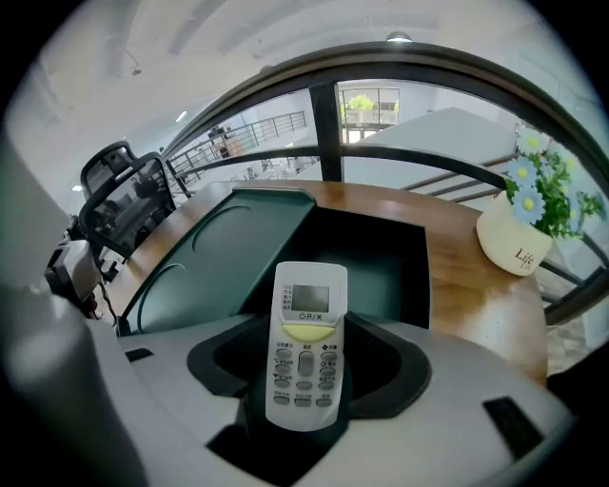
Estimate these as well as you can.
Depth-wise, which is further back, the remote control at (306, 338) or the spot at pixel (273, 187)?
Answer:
the spot at pixel (273, 187)
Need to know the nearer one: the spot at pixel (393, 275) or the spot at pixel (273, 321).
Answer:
the spot at pixel (273, 321)
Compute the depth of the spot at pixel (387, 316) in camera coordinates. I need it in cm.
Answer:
12.2 centimeters
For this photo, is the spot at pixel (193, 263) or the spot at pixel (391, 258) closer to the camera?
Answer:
the spot at pixel (193, 263)
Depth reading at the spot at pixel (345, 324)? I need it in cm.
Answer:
8.4 centimeters
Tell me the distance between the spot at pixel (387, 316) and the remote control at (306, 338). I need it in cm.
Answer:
8.9 centimeters
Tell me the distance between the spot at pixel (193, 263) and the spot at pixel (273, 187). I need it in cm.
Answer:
12.7 centimeters
